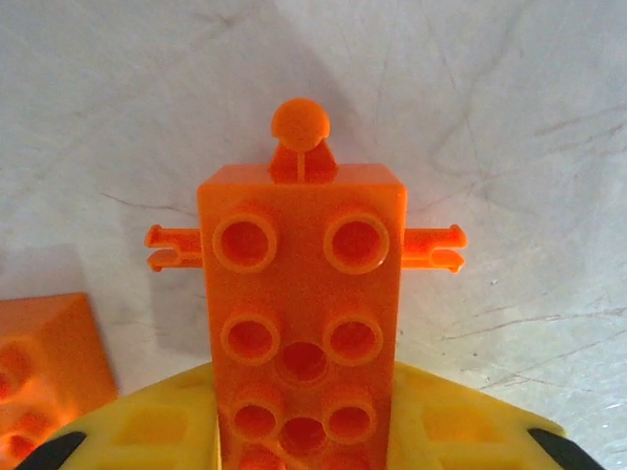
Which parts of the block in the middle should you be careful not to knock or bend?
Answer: The thin side clips and the ball connector
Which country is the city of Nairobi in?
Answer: Kenya
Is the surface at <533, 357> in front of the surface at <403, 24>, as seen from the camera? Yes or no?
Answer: no
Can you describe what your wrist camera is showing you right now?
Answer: I'm looking down at an orange toy block with round hollow studs, a ball-shaped connector at its far end and a small clip on each side. My yellow gripper fingers are on either side of its near end, and part of another orange block shows at the left. Everything is over a pale, scuffed grey surface.
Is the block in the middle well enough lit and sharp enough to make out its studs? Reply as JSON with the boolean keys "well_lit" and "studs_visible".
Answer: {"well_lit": true, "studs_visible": true}
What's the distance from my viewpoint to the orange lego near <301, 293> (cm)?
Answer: 6.7
